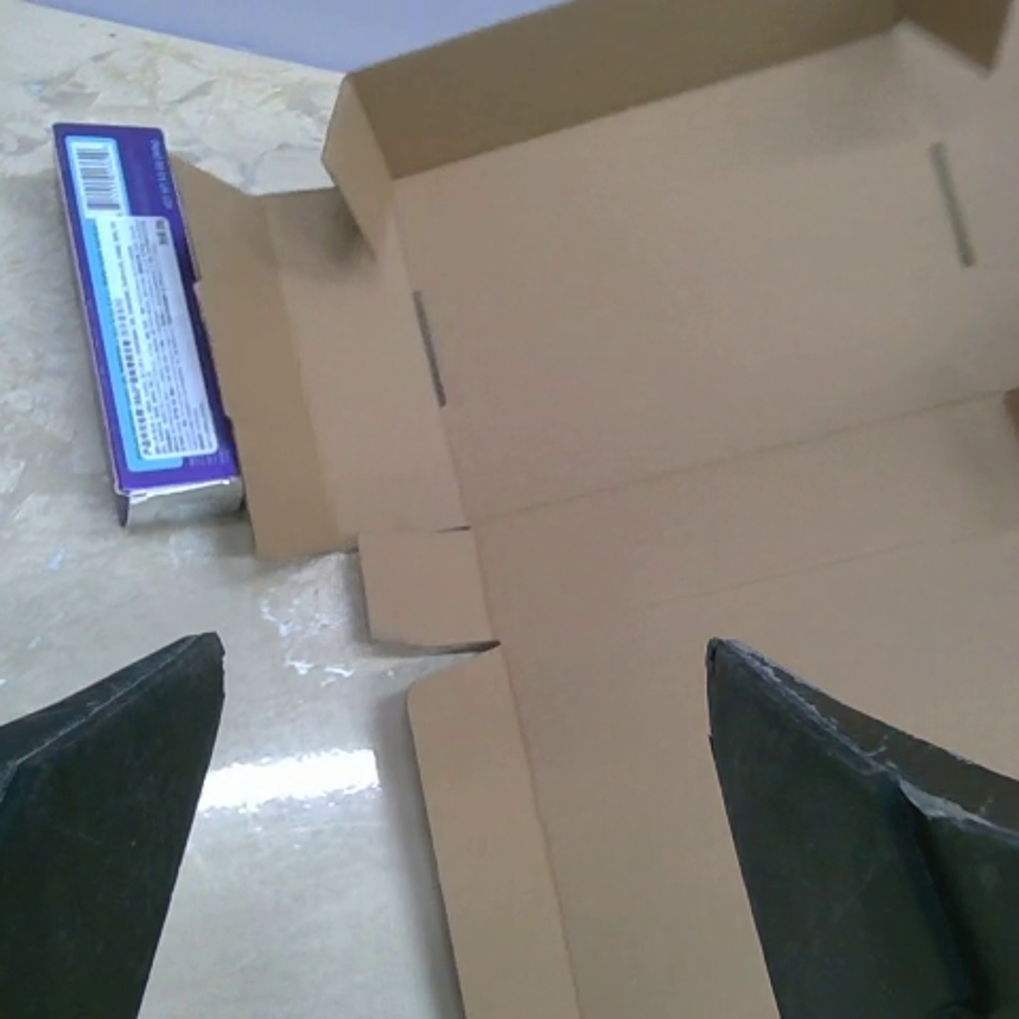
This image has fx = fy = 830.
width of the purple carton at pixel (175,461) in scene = 45 millimeters
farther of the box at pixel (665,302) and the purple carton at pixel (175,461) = the box
